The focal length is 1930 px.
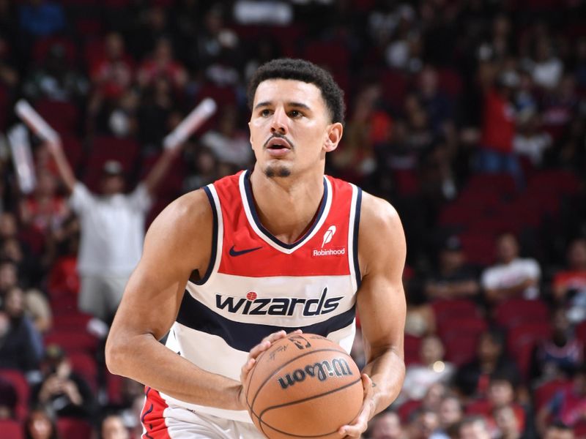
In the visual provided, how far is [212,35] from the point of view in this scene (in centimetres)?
2683

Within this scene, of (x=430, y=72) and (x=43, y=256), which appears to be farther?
(x=430, y=72)

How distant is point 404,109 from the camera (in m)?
26.0

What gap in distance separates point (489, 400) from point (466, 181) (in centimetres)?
853

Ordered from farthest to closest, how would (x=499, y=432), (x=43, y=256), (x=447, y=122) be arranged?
(x=447, y=122)
(x=43, y=256)
(x=499, y=432)

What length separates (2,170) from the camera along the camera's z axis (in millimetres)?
21172

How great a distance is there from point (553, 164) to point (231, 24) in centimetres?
561

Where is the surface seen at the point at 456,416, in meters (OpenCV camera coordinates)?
(1.30, 1.56, 15.33)

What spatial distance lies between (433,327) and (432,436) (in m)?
4.16

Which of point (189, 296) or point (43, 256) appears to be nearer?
point (189, 296)

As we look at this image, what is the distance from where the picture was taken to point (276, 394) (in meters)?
6.27

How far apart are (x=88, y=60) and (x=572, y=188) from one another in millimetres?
6596

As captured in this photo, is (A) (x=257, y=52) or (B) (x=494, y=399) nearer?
(B) (x=494, y=399)

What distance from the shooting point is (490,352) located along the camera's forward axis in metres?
17.1

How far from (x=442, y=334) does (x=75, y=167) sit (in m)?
5.94

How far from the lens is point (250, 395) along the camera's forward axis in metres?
6.38

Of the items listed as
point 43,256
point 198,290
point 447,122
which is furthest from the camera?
point 447,122

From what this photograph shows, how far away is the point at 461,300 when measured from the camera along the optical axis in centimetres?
1964

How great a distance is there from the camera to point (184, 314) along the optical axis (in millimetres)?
7668

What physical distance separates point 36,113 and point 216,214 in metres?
16.2

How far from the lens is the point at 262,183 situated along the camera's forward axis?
7531 mm

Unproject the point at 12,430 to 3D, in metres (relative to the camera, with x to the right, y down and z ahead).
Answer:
(-2.03, 1.53, 13.99)

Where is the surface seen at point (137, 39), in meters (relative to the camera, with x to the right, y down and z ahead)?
(-2.09, -2.43, 25.98)
